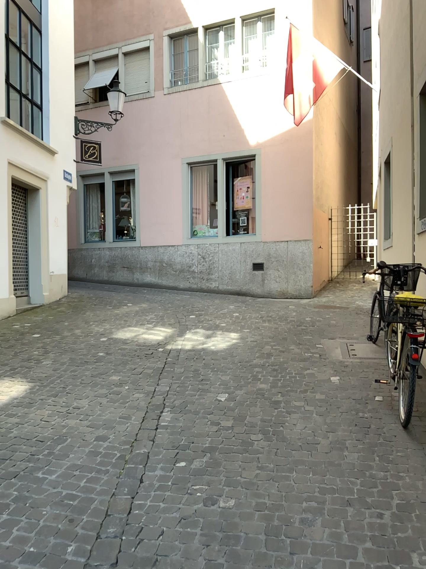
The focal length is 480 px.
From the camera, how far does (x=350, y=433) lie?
3.28 meters

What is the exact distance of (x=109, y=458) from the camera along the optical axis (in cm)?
304

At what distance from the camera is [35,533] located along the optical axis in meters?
2.29

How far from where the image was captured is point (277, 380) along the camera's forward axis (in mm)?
4488

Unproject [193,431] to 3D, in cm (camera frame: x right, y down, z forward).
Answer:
(-15, 107, 343)

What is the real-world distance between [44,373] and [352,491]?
10.7 ft

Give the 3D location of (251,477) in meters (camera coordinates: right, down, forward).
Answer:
(0.21, 1.12, 2.73)

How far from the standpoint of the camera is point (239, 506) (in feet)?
8.03

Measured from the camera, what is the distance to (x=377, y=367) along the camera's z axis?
477cm

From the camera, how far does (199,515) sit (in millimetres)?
2393

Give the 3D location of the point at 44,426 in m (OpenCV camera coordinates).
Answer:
(-1.24, 1.05, 3.48)

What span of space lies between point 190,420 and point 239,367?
1.40 m

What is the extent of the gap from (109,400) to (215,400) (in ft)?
2.99

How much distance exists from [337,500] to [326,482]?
0.18 meters

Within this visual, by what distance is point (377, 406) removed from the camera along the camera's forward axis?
3.75 meters

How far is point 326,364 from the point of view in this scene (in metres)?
4.89
